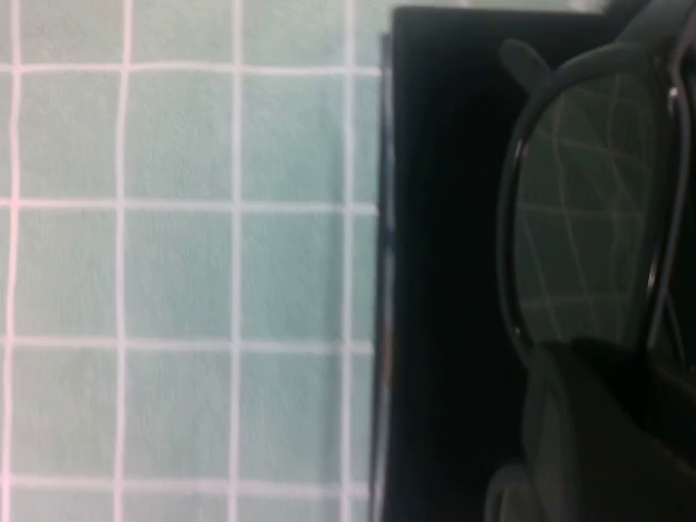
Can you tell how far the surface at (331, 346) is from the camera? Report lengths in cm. 23.9 centimetres or so.
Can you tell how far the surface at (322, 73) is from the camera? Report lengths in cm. 25.0 centimetres or so.
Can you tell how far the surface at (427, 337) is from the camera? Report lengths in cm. 21.9 centimetres or so.
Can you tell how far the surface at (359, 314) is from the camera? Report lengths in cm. 23.9 centimetres or so.
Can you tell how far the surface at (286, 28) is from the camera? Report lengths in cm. 25.2 centimetres or so.
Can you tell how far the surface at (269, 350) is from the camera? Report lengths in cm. 24.0 centimetres or so.
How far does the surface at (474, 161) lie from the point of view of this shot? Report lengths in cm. Roughly 22.2 centimetres from the viewpoint.
